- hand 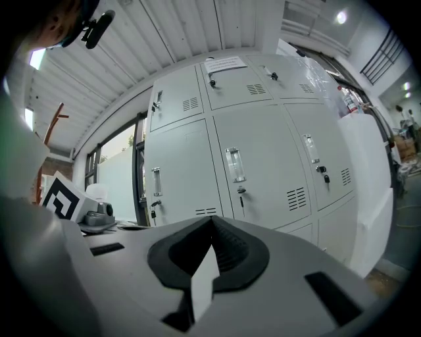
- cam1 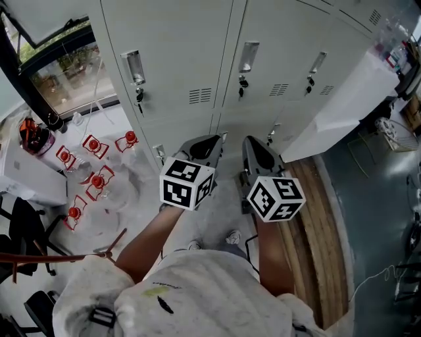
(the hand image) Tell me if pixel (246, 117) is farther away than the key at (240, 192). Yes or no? yes
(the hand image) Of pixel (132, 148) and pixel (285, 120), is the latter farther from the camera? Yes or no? no
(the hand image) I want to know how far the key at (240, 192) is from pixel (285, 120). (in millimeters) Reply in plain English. Just about 309 millimetres.
